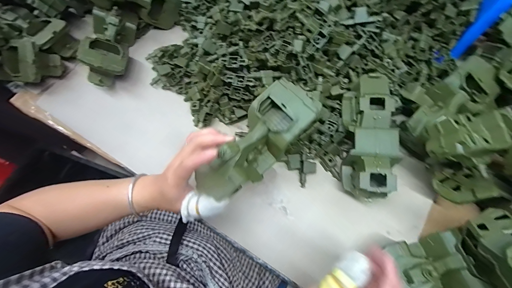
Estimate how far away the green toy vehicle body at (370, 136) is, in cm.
35.5
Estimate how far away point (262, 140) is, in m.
0.264
